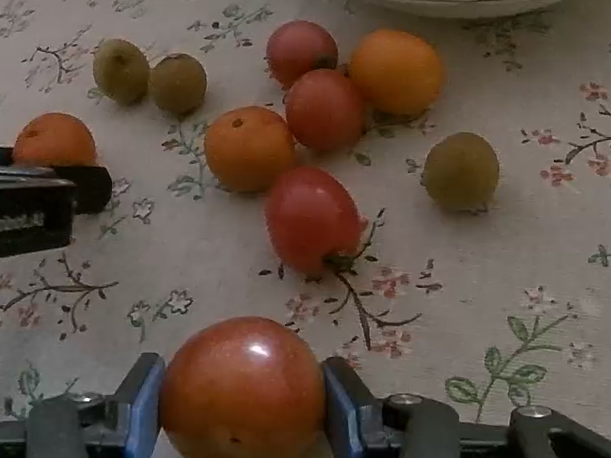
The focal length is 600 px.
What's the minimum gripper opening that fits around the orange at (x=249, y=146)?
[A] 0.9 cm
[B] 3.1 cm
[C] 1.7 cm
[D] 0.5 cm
B
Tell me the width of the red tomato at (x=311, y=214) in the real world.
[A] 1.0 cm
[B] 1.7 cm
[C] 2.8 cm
C
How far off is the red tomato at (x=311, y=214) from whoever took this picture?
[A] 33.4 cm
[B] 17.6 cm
B
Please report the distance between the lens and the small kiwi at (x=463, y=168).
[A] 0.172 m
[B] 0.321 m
A
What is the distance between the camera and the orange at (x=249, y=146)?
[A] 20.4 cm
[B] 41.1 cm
A
